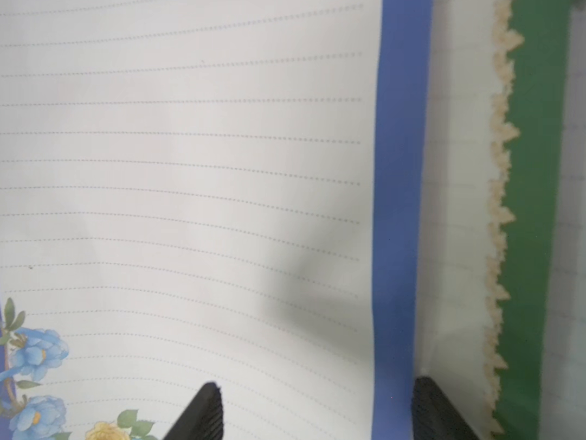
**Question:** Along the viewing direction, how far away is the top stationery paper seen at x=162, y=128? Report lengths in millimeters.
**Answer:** about 110 millimeters

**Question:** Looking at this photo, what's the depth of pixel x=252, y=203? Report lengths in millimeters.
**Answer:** about 105 millimeters

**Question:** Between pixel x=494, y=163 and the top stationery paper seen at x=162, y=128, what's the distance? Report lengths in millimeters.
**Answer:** about 90 millimeters

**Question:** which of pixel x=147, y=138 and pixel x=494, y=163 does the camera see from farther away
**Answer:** pixel x=147, y=138

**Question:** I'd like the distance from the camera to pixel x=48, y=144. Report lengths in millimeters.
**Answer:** about 126 millimeters

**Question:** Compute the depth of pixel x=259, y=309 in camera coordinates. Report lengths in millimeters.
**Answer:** about 116 millimeters

